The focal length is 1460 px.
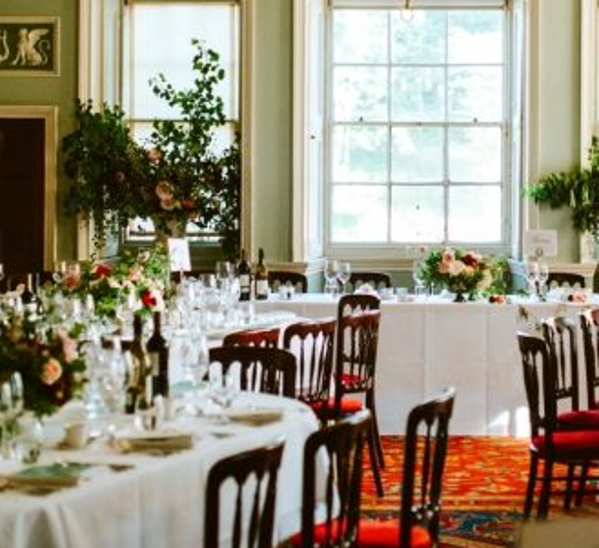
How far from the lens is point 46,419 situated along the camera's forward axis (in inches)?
211

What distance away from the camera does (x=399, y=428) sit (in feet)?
34.1

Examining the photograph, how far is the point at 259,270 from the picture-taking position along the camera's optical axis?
11.3 m

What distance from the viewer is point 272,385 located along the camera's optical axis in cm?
657

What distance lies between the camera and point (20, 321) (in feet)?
16.8

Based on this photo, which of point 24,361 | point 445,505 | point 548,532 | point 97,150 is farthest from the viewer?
point 97,150

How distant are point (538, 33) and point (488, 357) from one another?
309cm

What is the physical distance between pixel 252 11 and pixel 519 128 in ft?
7.93

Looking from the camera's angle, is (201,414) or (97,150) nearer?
(201,414)

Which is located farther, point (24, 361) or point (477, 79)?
point (477, 79)

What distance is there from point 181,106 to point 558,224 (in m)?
3.19

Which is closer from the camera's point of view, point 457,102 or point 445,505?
point 445,505

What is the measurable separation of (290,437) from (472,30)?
7.71 m

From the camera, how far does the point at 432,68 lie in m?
12.5

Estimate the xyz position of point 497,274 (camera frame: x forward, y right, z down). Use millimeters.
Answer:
(10608, 1409, -6)

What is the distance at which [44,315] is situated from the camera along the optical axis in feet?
22.7

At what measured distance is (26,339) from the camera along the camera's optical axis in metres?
4.93

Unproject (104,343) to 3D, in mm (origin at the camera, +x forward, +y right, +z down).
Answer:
(6243, -832, 296)

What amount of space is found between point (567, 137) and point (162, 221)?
333 cm

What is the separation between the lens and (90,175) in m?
11.6

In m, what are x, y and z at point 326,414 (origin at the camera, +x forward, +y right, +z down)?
(8.05, 0.14, 0.76)

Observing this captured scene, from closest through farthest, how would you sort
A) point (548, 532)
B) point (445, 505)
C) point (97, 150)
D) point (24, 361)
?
point (548, 532) < point (24, 361) < point (445, 505) < point (97, 150)

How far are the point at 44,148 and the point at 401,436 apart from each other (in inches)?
152
